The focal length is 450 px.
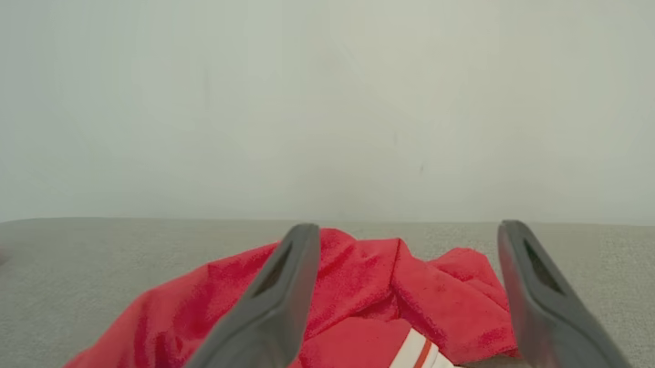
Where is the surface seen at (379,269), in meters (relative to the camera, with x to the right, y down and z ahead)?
(0.030, 0.050, 0.258)

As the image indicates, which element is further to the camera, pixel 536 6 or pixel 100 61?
pixel 100 61

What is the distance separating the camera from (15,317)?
38.1cm

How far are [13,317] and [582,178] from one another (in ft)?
1.855

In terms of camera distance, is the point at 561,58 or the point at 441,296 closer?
the point at 441,296

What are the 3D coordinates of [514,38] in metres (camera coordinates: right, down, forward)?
(0.204, -0.162, 0.475)

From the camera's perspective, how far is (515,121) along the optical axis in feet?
1.651

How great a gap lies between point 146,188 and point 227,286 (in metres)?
0.548

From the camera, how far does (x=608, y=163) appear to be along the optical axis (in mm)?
476

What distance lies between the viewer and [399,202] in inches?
23.50

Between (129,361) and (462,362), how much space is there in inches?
5.91

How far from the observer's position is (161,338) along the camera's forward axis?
19.2 cm

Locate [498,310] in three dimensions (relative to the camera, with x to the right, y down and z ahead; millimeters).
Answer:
(94, 70, 231)

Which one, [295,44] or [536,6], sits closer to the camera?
[536,6]

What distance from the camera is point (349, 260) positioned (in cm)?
27.0

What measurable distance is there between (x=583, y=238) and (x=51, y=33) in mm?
726

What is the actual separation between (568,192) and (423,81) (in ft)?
0.734

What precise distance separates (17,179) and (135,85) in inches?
12.73

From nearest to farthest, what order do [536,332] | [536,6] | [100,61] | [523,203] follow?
[536,332]
[536,6]
[523,203]
[100,61]

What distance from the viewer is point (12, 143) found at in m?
0.813

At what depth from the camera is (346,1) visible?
0.533 meters

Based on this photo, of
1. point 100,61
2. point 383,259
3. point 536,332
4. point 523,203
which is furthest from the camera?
point 100,61

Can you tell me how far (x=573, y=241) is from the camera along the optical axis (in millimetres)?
342
